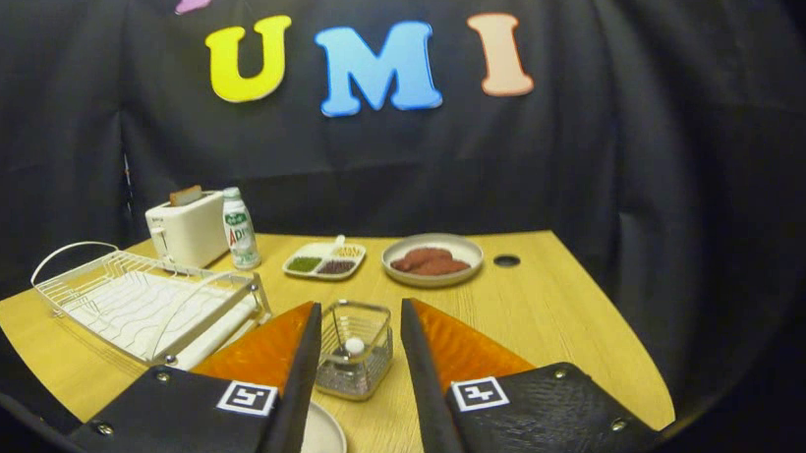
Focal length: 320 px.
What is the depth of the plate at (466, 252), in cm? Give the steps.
Actual size ≈ 19.5 cm
Edge pixels: (381, 259), (482, 259)
Size in pixels = 482 - 381 = 101 px
Depth = focal length · actual size / size in pixels = 320 · 19.5 / 101 = 61.8 cm
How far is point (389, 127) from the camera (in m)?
0.859
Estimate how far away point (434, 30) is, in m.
0.797
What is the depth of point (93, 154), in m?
0.819
